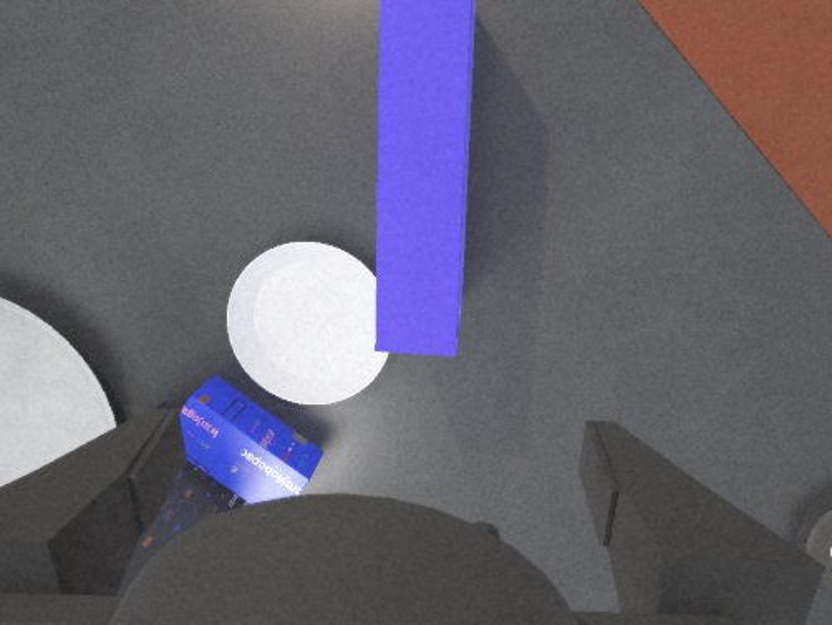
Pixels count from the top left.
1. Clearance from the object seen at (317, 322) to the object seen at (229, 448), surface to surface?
roughly 1.0 in
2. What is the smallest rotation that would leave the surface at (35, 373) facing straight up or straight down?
roughly 0°
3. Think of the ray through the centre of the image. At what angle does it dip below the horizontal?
roughly 75°
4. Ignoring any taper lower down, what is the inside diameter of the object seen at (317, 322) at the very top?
roughly 5.4 in
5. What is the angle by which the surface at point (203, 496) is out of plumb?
roughly 0°
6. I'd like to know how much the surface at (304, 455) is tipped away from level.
roughly 90°
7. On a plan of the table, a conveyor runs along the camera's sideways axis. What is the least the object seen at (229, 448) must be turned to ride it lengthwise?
roughly 36°
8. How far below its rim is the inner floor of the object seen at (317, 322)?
roughly 0.6 in
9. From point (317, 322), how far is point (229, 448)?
roughly 4.9 in
